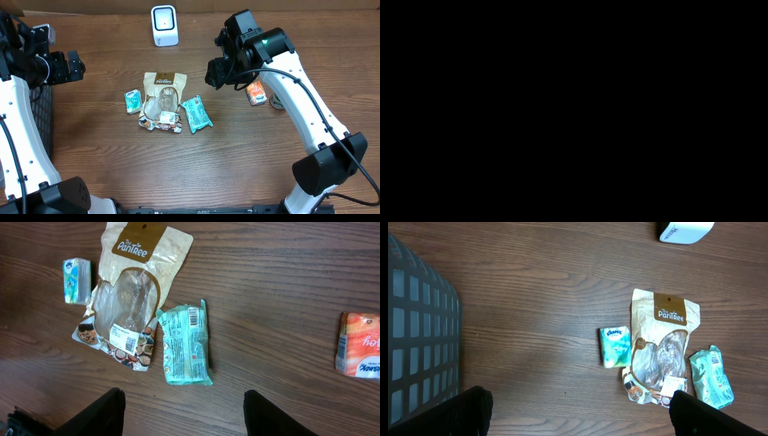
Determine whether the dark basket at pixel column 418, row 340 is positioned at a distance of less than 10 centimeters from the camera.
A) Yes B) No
B

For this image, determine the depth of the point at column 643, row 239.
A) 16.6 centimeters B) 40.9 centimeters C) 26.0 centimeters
B

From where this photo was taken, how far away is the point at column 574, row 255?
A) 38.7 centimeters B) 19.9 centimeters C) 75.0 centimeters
A

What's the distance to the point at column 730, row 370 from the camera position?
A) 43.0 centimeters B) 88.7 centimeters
A

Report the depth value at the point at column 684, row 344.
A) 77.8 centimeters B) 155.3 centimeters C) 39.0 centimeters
C

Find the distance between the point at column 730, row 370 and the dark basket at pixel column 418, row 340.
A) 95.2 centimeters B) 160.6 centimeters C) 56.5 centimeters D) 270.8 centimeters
C

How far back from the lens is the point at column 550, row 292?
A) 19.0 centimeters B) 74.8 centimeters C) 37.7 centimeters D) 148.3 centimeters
C

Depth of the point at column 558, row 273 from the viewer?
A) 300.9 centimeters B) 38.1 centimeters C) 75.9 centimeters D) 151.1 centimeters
B

